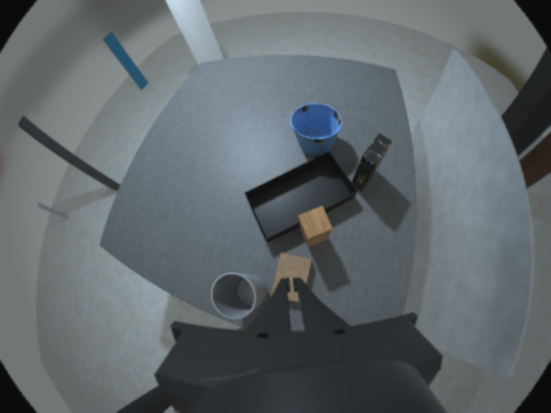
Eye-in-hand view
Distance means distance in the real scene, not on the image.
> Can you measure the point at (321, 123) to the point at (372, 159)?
22.3 centimetres
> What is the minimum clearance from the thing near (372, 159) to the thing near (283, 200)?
1.2 centimetres
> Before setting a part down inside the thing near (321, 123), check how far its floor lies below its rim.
8.1 centimetres
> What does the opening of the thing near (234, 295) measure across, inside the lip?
7.3 centimetres
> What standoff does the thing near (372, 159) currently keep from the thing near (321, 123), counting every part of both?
8.2 centimetres
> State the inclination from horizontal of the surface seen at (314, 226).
0 deg
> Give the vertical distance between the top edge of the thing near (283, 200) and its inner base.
3.7 centimetres
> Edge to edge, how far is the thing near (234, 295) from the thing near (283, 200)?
7.7 centimetres
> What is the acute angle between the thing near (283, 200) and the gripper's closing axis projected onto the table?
25 deg
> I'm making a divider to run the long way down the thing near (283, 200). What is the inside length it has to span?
21.7 centimetres
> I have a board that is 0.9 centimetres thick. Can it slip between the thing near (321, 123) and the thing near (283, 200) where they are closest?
yes
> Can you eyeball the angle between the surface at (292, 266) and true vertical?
90 deg
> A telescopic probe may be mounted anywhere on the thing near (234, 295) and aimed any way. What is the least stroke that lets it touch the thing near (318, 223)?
11.4 centimetres
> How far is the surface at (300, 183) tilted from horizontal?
0 deg
